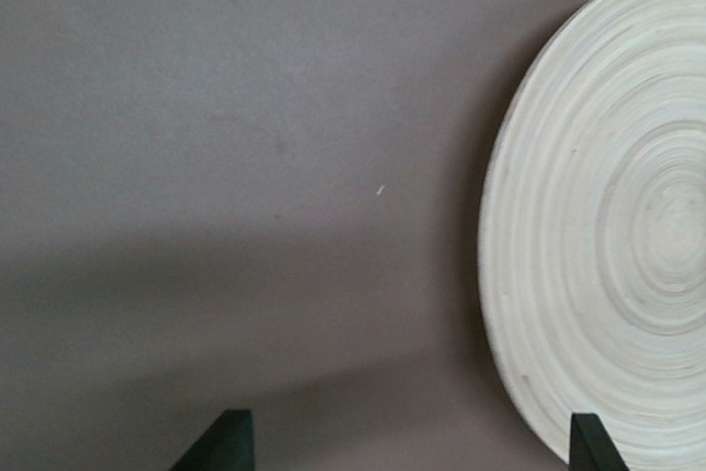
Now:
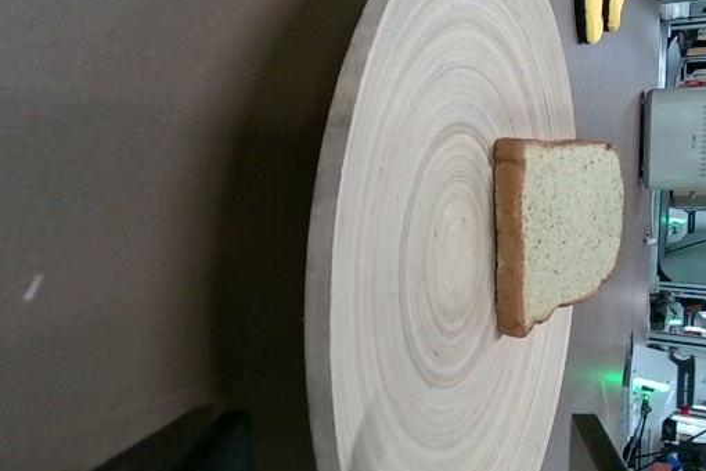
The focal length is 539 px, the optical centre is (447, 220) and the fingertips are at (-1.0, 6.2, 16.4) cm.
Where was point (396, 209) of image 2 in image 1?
[595, 180]
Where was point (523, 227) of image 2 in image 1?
out of view
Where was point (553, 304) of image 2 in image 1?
out of view
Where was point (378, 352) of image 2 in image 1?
[565, 272]
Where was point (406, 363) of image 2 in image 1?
[600, 293]
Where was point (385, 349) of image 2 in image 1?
[574, 273]
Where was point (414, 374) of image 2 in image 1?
[609, 305]
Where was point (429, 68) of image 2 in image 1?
[635, 79]
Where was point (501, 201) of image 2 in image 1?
out of view
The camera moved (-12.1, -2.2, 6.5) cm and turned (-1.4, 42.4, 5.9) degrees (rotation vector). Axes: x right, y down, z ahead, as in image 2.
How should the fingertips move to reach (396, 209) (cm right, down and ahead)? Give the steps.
Same point in image 1: (595, 180)
Lens distortion: small
Without the rotation = (595, 180) rotated by (1.4, -42.4, -5.9) degrees = (166, 169)
Parallax in x = 166 - 396 = -230 px
Pixels from centre = 166 - 447 = -281 px
Depth = (focal length * move right - pixels from centre * move ahead) / parallax = (539 * (-12.1) - (-281) * 6.5) / (-230) = (-6521.9 - (-1826.5)) / (-230) = -4695.4 / (-230) = 20.4 cm
Right of the camera = (x - centre x) * depth / focal length = (396 - 447) * 20.4 / 539 = -1.9 cm
Down from the camera = (y - centre y) * depth / focal length = (209 - 220) * 20.4 / 539 = -0.4 cm
From the fingertips = (right, down, depth) - fingertips = (-1.9, -0.4, 20.4) - (-1.0, 6.2, 16.4) = (-0.9, -6.6, 4.0) cm
If I closed now, would that point be between the fingertips? no
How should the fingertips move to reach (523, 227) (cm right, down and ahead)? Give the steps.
Same point in image 1: out of view, so can't triangulate
Depth ≈ 30.6 cm
Right of the camera = (x - centre x) * depth / focal length = (523 - 447) * 30.6 / 539 = 4.3 cm
Down from the camera = (y - centre y) * depth / focal length = (227 - 220) * 30.6 / 539 = 0.4 cm
From the fingertips = (right, down, depth) - fingertips = (4.3, 0.4, 30.6) - (-1.0, 6.2, 16.4) = (5.3, -5.8, 14.2) cm
If I closed now, would that point be between the fingertips? no
